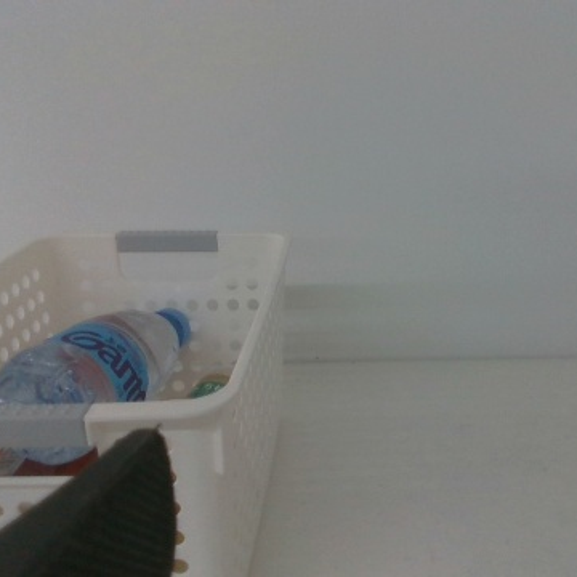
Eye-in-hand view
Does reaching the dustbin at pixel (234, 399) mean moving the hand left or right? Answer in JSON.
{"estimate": "left"}
